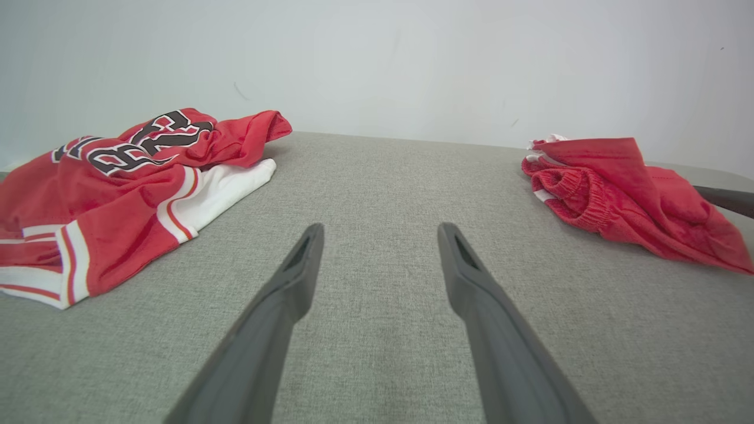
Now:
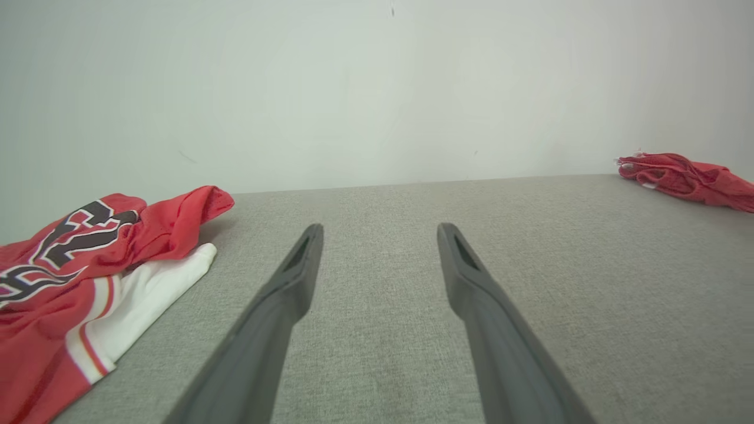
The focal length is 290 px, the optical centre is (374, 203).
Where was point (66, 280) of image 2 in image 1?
[161, 163]
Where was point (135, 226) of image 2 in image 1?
[213, 132]
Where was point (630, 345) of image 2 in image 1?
[631, 285]
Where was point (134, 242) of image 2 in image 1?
[213, 145]
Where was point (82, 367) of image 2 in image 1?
[171, 231]
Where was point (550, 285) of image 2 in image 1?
[568, 232]
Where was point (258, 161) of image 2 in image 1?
[306, 106]
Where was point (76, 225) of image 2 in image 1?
[161, 127]
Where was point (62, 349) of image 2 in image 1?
[154, 216]
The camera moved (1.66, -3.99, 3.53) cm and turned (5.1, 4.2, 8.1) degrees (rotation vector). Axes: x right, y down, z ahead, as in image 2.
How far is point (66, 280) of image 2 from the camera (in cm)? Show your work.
Match in image 1: (161, 163)
Lens distortion: too large to triangulate
Depth ≈ 18.7 cm
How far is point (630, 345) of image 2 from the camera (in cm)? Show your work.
Match in image 1: (631, 285)
Lens distortion: too large to triangulate
Depth ≈ 18.1 cm
